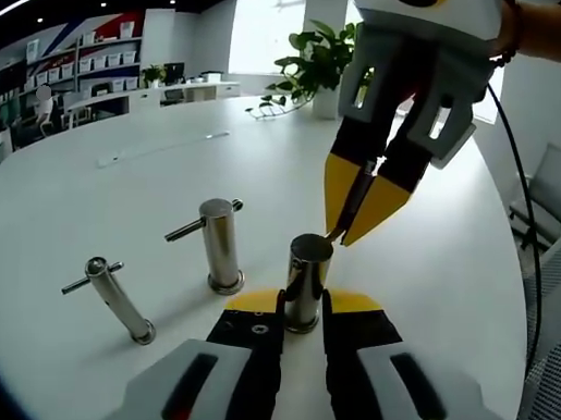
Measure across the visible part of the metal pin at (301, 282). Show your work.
Actual size ~ 1.7 cm
Edge pixels: (287, 281), (322, 285)
Size in the image = sqrt((322 - 287)**2 + (285 - 281)**2) = 35 px
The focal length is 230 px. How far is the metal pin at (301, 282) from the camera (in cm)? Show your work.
Depth = focal length * actual size / size in the image = 230 * 1.7 / 35 = 11.2 cm
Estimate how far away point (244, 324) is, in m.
0.073
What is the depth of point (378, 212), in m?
0.113
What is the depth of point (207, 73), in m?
3.293
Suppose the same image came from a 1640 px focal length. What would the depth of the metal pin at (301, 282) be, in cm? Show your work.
Depth = focal length * actual size / size in the image = 1640 * 1.7 / 35 = 79.7 cm
